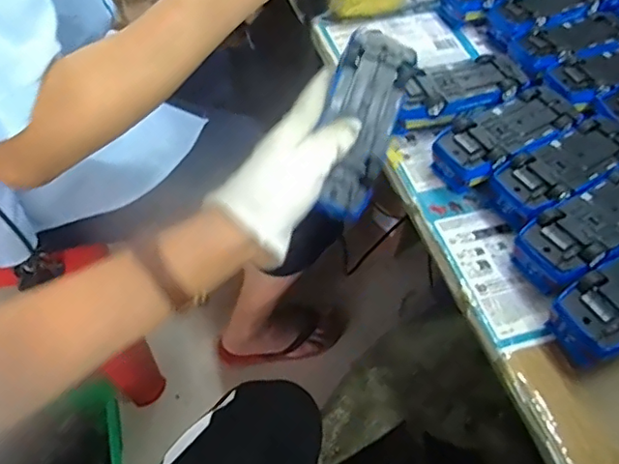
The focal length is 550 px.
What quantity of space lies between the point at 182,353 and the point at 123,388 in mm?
129

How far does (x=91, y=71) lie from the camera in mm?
420

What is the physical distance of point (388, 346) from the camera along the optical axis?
2.195 ft

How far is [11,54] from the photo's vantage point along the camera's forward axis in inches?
15.05

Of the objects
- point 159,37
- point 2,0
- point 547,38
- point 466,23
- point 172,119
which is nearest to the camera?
point 2,0

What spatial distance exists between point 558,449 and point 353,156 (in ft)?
0.753

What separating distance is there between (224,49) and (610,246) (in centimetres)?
67.3

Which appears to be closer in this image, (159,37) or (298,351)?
(159,37)

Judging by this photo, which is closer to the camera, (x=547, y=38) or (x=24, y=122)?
(x=24, y=122)

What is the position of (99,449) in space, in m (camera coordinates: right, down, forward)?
(-0.371, 0.382, 0.963)

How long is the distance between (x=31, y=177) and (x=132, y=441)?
29.00 inches

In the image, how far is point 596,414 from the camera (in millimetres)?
375

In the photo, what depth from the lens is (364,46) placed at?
0.392 m

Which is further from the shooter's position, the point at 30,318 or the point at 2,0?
the point at 2,0

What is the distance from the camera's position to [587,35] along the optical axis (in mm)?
555

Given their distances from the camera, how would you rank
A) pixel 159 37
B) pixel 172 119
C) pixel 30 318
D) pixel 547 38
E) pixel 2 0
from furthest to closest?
pixel 172 119 → pixel 547 38 → pixel 159 37 → pixel 2 0 → pixel 30 318

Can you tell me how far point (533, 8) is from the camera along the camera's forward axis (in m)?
0.581

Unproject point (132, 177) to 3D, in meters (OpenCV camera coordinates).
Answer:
(-0.205, -0.063, 0.632)

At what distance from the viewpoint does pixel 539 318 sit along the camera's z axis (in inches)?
15.74

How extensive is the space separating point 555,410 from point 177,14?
15.71 inches

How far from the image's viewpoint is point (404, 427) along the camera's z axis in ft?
2.093

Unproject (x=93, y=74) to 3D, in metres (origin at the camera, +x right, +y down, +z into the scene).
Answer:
(-0.166, -0.121, 0.420)

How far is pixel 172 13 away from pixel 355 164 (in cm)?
18.9
